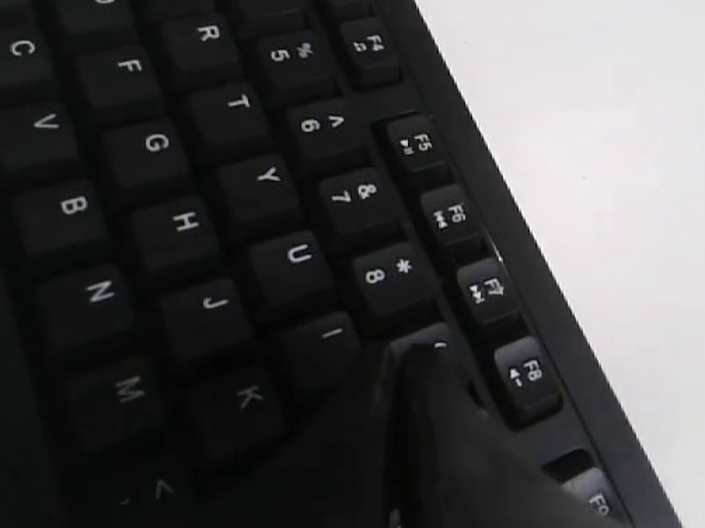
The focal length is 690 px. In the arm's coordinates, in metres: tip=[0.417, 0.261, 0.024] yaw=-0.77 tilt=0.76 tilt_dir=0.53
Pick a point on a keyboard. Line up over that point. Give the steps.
Keyboard: pixel (219, 175)
Spot straight below the gripper: (377, 437)
Gap right in the picture ≈ -0.035 m
Gap up in the picture ≈ 0.051 m
Picture right, in the arm's axes = (cos(yaw), sin(yaw)) = (cos(-0.77), sin(-0.77)) = (0.718, -0.696)
Picture up, in the arm's axes = (-sin(yaw), cos(yaw)) = (0.696, 0.718)
Move = gap right × picture right + gap up × picture up = -0.035 × (0.718, -0.696) + 0.051 × (0.696, 0.718) = (0.010, 0.061) m
Goal = tip + move = (0.417, 0.261) + (0.010, 0.061) = (0.427, 0.322) m
Length of the move = √(0.010² + 0.061²) = 0.062 m
Already lined up (within 0.02 m)? 0.062 ≥ 0.02, so no
